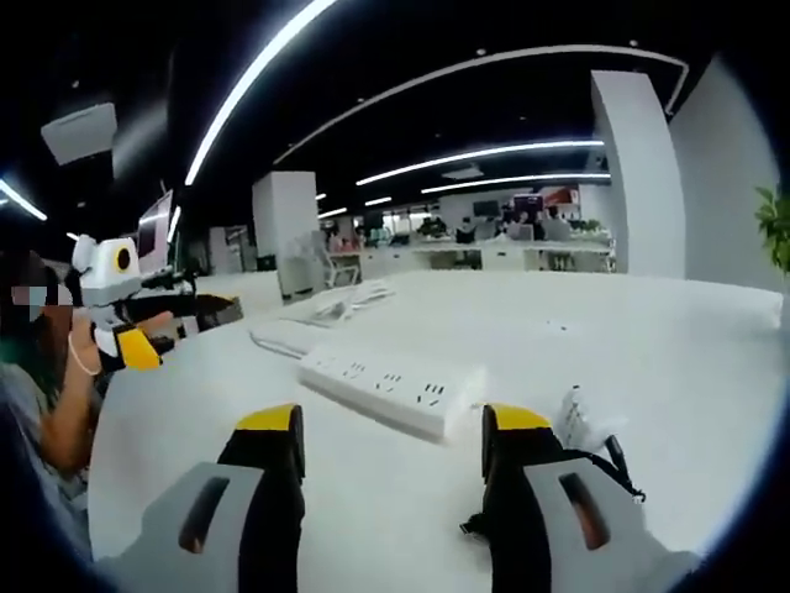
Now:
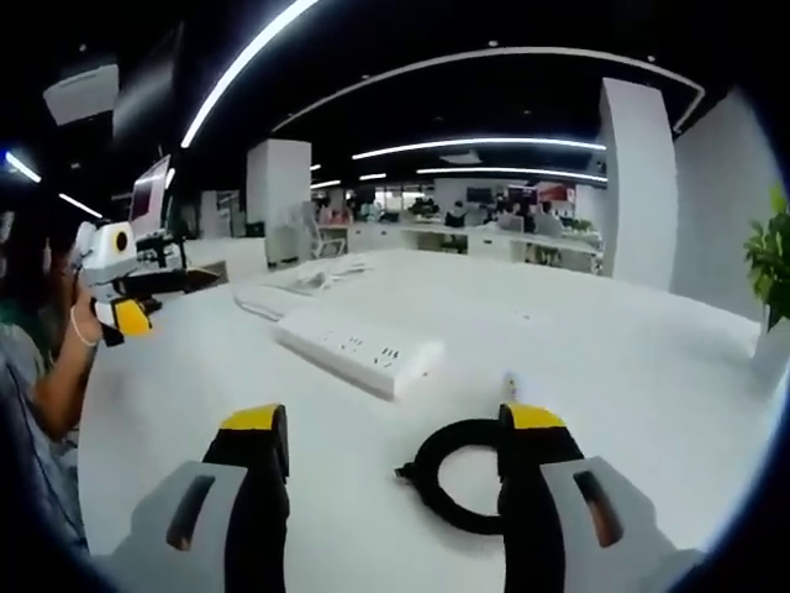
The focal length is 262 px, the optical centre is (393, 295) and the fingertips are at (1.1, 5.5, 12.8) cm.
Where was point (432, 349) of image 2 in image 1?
[475, 376]
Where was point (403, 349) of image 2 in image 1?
[447, 382]
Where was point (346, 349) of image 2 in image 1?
[381, 387]
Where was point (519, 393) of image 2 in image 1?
[582, 415]
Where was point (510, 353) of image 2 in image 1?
[556, 369]
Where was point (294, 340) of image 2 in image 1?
[320, 379]
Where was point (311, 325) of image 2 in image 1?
[337, 361]
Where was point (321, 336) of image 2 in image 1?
[351, 374]
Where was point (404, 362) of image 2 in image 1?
[451, 398]
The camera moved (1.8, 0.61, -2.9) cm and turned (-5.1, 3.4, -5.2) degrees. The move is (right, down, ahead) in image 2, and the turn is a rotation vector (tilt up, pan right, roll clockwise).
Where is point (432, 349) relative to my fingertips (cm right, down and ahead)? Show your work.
Same point in image 1: (475, 376)
Lens distortion: too large to triangulate
Depth by eye ≈ 27.6 cm
Right of the camera = (x − centre x) × depth / focal length = (432 − 393) × 27.6 / 262 = 4.1 cm
Down from the camera = (y − centre y) × depth / focal length = (349 − 295) × 27.6 / 262 = 5.7 cm
Offset = (right, down, depth) − fingertips = (4.1, 5.7, 27.6) − (1.1, 5.5, 12.8) = (3.0, 0.2, 14.8) cm
Between the fingers? no
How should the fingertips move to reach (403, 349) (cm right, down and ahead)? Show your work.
Same point in image 1: (447, 382)
Lens distortion: too large to triangulate
Depth by eye ≈ 25.4 cm
Right of the camera = (x − centre x) × depth / focal length = (403 − 393) × 25.4 / 262 = 1.0 cm
Down from the camera = (y − centre y) × depth / focal length = (349 − 295) × 25.4 / 262 = 5.2 cm
Offset = (right, down, depth) − fingertips = (1.0, 5.2, 25.4) − (1.1, 5.5, 12.8) = (-0.1, -0.3, 12.6) cm
Between the fingers? no
